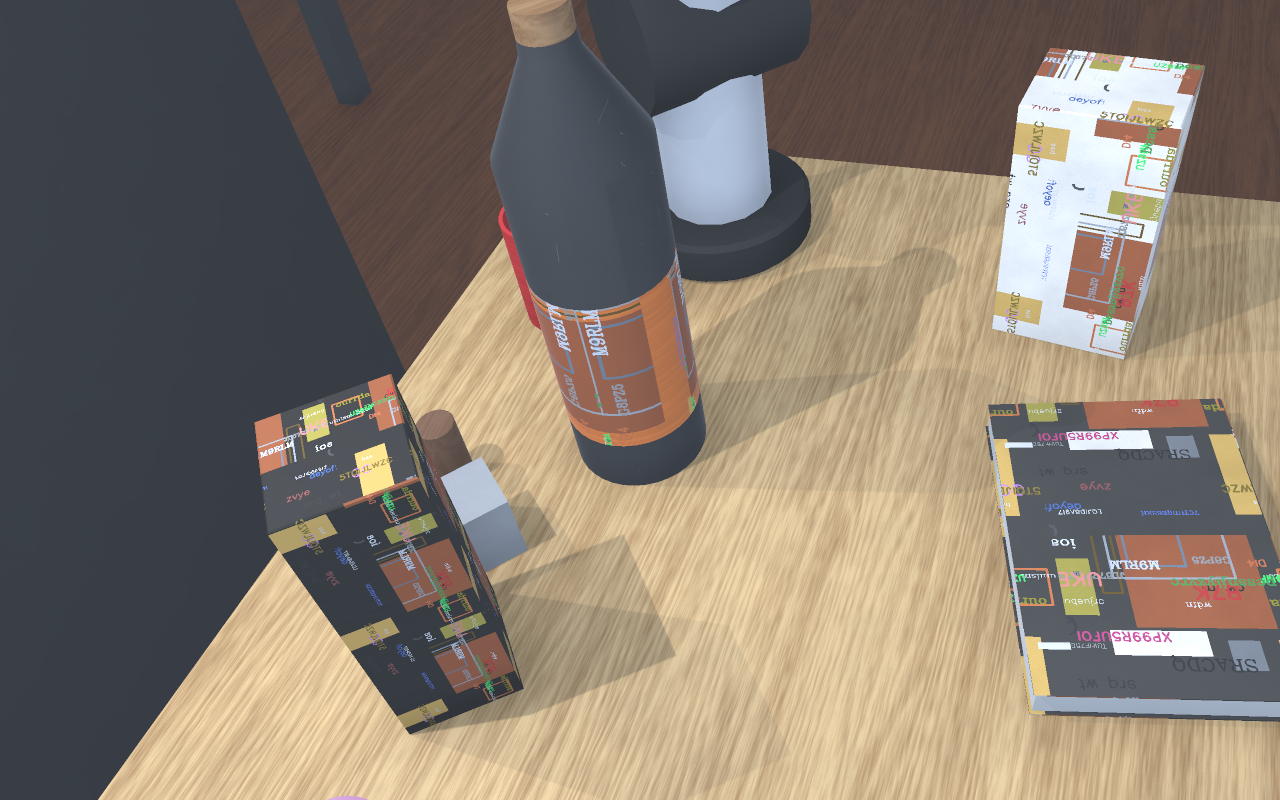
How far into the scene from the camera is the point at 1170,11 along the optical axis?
207.2 cm

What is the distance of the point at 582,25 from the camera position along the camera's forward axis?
7.955 ft

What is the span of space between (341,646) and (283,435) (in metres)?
0.199

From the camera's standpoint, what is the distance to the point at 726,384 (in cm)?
72.9

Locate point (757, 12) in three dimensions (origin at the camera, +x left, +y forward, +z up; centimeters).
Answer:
(-7.6, 67.6, 25.1)

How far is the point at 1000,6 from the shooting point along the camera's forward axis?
2.188m

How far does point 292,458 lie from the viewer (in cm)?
47.2

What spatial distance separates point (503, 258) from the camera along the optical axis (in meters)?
0.867

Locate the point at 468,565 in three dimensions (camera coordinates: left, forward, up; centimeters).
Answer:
(8.8, 53.3, -8.5)

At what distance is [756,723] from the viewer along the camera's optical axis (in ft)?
1.824

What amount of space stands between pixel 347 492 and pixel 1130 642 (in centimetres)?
39.4

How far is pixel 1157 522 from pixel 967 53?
5.676ft

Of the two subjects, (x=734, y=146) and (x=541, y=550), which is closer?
(x=541, y=550)

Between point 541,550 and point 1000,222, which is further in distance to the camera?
point 1000,222

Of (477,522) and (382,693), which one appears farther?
(477,522)

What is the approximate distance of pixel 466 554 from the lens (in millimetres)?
544

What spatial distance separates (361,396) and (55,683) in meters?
0.693
